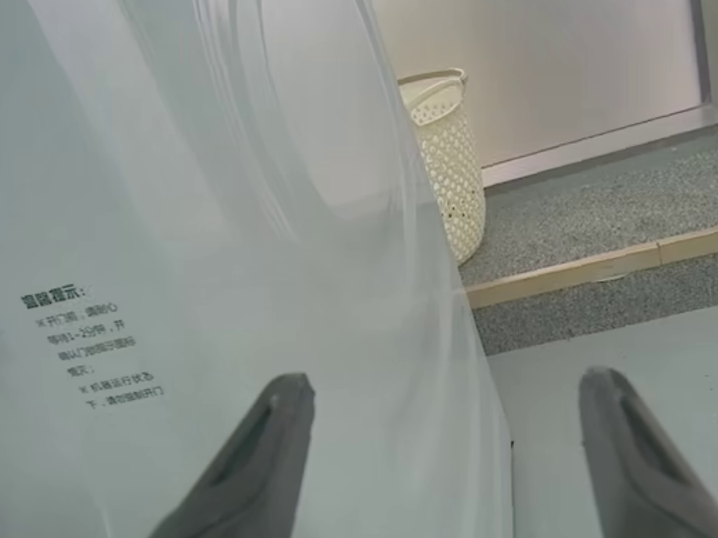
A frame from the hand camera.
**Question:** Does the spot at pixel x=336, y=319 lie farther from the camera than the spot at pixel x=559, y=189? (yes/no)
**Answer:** no

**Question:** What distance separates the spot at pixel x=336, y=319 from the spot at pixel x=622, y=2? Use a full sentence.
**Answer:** The direct distance between the spot at pixel x=336, y=319 and the spot at pixel x=622, y=2 works out to 101.7 centimetres.

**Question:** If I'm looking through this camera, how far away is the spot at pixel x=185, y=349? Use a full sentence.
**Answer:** Looking through the camera, the spot at pixel x=185, y=349 is about 23.8 centimetres away.

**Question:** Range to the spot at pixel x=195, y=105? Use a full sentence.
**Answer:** Measured from the camera, the spot at pixel x=195, y=105 is 26.3 centimetres away.

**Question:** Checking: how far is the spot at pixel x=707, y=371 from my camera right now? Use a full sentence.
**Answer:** The camera is separated from the spot at pixel x=707, y=371 by 79.7 centimetres.

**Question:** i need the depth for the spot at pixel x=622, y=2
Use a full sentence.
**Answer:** Looking through the camera, the spot at pixel x=622, y=2 is about 112.4 centimetres away.

